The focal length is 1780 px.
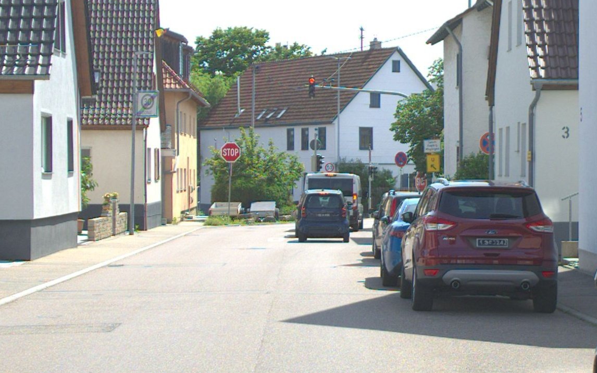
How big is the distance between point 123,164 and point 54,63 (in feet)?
93.5

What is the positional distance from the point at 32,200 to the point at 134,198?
28.4m

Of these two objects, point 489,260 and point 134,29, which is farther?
point 134,29

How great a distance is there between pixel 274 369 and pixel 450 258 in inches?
288

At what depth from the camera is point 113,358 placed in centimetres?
1615

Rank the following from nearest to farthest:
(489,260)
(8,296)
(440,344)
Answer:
(440,344), (489,260), (8,296)

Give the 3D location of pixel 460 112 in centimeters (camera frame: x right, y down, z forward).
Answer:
(561, -256, 6195)

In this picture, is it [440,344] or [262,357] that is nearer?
[262,357]

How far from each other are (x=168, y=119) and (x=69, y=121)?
28.8m

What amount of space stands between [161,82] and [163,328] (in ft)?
159

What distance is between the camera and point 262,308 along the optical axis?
22.8 metres

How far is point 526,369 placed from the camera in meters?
15.3

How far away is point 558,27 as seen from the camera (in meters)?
37.9

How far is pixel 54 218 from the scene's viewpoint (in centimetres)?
3936

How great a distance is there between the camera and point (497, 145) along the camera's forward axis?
4650cm

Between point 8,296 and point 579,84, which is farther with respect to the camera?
point 579,84

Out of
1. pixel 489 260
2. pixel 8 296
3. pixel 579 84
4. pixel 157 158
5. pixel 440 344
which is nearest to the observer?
pixel 440 344

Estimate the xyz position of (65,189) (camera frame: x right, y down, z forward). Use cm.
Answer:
(-528, 7, 4060)

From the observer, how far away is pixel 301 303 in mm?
23833

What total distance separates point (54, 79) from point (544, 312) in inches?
730

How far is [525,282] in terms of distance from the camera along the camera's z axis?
72.1ft

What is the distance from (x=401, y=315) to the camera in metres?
21.7

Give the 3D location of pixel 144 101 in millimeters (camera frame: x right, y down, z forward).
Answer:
(-5763, -3136, 66963)
